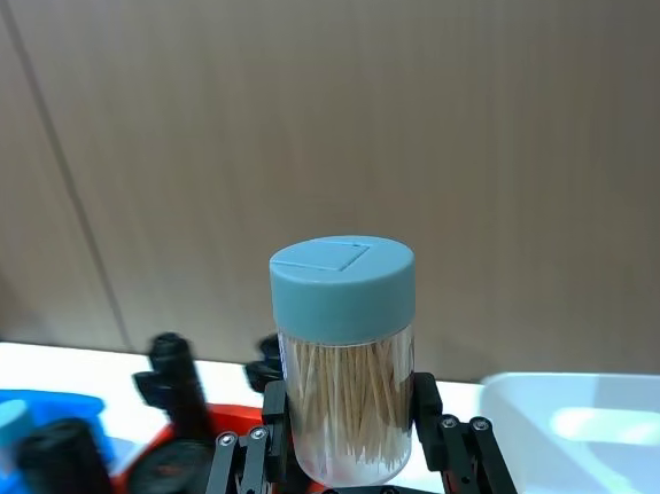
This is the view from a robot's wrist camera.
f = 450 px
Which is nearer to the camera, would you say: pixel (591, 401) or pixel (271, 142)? Pixel (591, 401)
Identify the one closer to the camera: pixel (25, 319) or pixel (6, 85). Pixel (6, 85)
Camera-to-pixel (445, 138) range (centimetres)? 43.3 cm
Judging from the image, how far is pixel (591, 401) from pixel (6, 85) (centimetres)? 75.6 cm
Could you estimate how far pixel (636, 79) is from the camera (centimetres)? 36.2 cm
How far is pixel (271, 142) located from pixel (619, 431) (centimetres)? 41.6 cm
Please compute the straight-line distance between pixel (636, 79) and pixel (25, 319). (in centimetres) 92.2 cm
